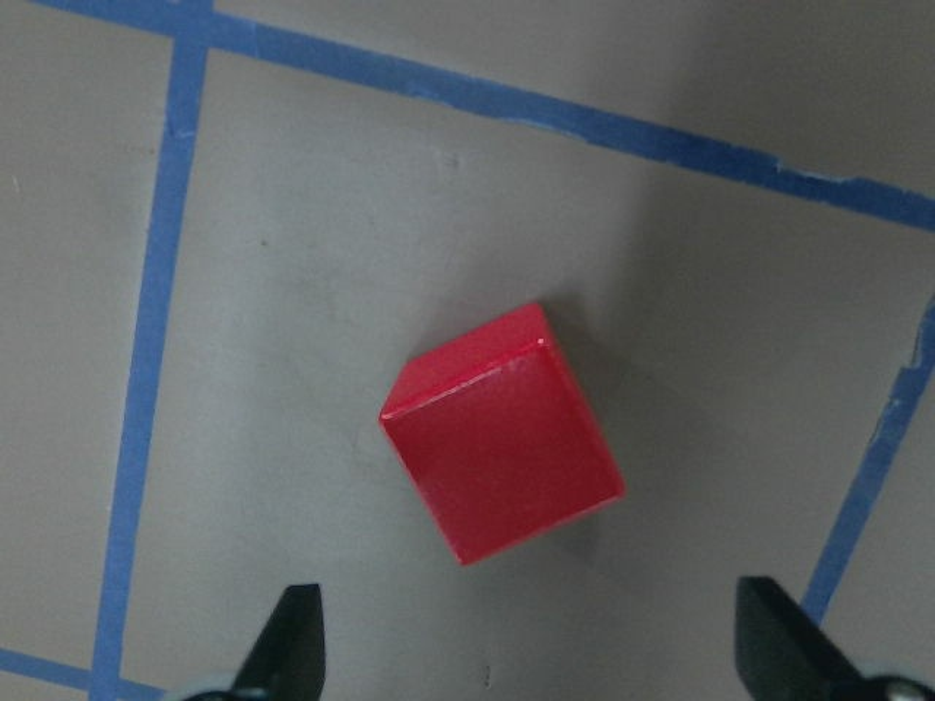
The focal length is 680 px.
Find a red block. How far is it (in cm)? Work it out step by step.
Location: (488, 422)
Edge pixels: (412, 478), (582, 396)
Size in pixels = sqrt((582 - 412)^2 + (478 - 396)^2) = 189 px
Physical size ≈ 4.8 cm
Depth = focal length * physical size / size in pixels = 680 * 4.8 / 189 = 17.3 cm
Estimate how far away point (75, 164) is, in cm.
20.8
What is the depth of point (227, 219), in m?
0.210
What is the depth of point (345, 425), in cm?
22.6
